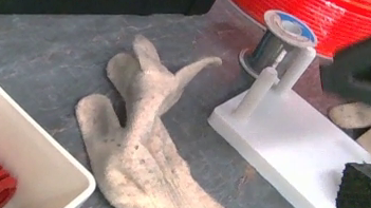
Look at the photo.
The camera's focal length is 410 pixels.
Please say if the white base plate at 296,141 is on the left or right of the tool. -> right
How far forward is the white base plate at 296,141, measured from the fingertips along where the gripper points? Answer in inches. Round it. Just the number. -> 10
